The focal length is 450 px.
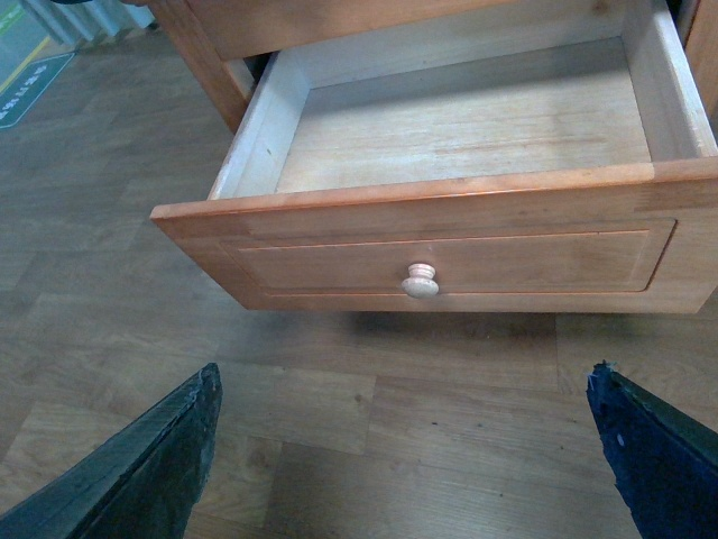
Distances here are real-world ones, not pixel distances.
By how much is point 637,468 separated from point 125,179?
1.282m

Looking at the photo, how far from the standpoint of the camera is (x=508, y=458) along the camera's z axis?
543 mm

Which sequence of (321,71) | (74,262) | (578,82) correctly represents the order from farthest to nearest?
(74,262)
(321,71)
(578,82)

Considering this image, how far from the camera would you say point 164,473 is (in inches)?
2.92

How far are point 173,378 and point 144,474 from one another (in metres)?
0.760

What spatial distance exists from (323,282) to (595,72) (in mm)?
320

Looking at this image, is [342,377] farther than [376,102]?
Yes

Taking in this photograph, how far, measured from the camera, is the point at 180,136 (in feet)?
3.869

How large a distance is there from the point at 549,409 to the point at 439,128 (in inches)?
14.60

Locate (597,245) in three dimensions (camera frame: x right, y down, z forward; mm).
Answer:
(144, -18, 269)

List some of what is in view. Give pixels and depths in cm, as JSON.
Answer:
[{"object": "single round knob", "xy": [421, 282], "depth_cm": 30.5}]

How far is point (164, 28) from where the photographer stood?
1.280 feet

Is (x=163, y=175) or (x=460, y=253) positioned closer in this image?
(x=460, y=253)

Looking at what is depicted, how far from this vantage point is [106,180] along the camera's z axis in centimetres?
117.0

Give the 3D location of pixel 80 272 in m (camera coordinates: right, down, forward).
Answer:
(-0.625, -0.006, 0.990)

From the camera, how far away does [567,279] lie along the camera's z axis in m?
0.304

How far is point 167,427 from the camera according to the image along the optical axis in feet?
0.247

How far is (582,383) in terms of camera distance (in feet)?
1.845
